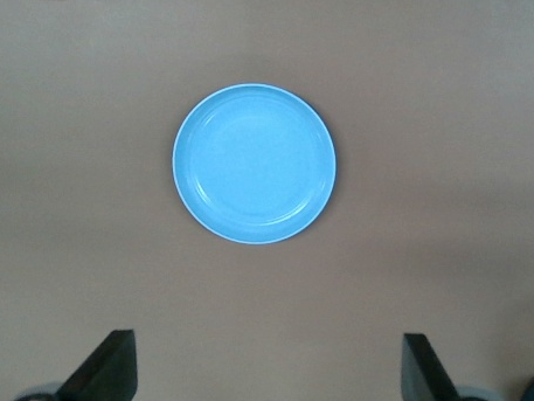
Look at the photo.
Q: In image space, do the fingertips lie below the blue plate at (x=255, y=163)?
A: yes
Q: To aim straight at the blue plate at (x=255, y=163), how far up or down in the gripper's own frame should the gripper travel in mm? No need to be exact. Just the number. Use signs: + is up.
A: +33
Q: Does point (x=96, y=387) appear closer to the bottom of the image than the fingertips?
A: yes
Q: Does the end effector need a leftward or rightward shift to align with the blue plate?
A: left
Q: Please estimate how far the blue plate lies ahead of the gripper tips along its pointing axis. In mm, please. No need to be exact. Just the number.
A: 408
